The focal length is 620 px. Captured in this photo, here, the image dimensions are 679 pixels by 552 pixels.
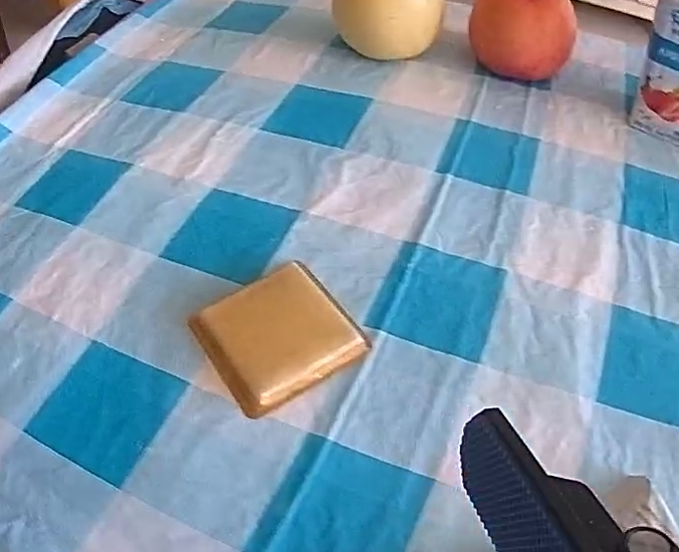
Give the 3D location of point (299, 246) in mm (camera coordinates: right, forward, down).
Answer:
(-20, 310, -15)

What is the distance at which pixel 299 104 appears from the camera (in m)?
0.390

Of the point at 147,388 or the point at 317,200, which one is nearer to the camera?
the point at 147,388

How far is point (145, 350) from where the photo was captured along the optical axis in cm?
26.9

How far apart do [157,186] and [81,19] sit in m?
0.239

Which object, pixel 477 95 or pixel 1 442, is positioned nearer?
pixel 1 442

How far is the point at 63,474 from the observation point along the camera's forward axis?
22.8cm

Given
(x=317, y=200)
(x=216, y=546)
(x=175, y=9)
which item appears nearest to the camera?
(x=216, y=546)

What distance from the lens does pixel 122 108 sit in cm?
39.3

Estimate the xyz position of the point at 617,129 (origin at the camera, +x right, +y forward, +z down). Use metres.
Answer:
(0.185, 0.369, -0.092)

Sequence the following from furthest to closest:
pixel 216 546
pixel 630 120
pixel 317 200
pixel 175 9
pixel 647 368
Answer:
pixel 175 9
pixel 630 120
pixel 317 200
pixel 647 368
pixel 216 546

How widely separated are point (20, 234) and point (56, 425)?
0.131 m

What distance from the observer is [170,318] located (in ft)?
0.920

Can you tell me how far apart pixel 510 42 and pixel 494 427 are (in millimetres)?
333

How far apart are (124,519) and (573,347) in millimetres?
205

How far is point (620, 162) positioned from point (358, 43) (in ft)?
0.633

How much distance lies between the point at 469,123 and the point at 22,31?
1.531 meters

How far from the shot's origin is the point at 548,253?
0.996 feet

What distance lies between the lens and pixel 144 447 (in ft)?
0.779

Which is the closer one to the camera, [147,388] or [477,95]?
[147,388]

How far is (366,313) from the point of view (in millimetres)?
282

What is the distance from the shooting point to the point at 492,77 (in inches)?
16.04

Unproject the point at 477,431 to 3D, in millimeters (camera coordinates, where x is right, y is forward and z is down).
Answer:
(26, 111, 28)
